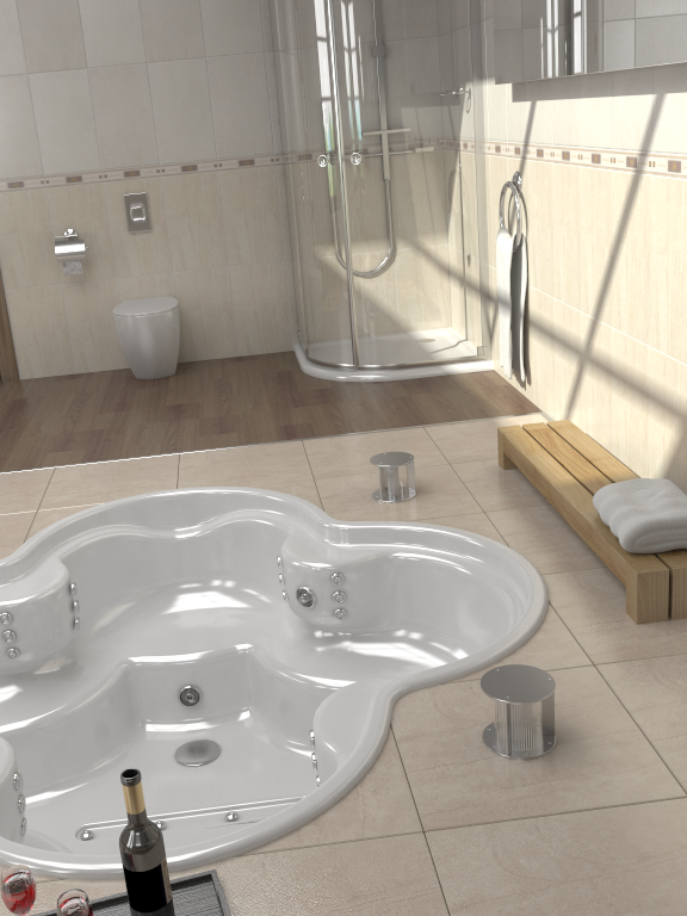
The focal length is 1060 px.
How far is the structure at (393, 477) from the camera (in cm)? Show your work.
Edge pixels: (392, 451), (392, 502)
Actual size ~ 17.2 cm
Size in pixels = 502 - 451 = 51 px
Distance = focal length * actual size / size in pixels = 1060 * 17.2 / 51 = 357.5 cm
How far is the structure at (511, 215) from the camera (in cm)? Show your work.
Edge pixels: (514, 172), (514, 250)
Actual size ~ 32.4 cm
Size in pixels = 250 - 172 = 78 px
Distance = focal length * actual size / size in pixels = 1060 * 32.4 / 78 = 440.3 cm
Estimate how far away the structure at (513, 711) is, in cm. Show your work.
Edge pixels: (519, 664), (519, 759)
Actual size ~ 19.3 cm
Size in pixels = 759 - 664 = 95 px
Distance = focal length * actual size / size in pixels = 1060 * 19.3 / 95 = 215.3 cm
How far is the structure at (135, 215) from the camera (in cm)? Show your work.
Edge pixels: (134, 193), (139, 232)
Actual size ~ 20.8 cm
Size in pixels = sqrt((139 - 134)**2 + (232 - 193)**2) = 39 px
Distance = focal length * actual size / size in pixels = 1060 * 20.8 / 39 = 565.3 cm
